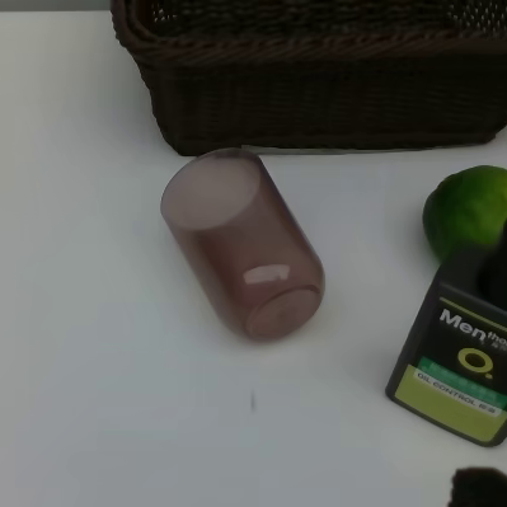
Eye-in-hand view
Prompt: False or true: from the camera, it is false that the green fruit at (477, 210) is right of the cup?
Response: false

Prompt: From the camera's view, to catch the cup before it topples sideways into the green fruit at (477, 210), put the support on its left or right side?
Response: right

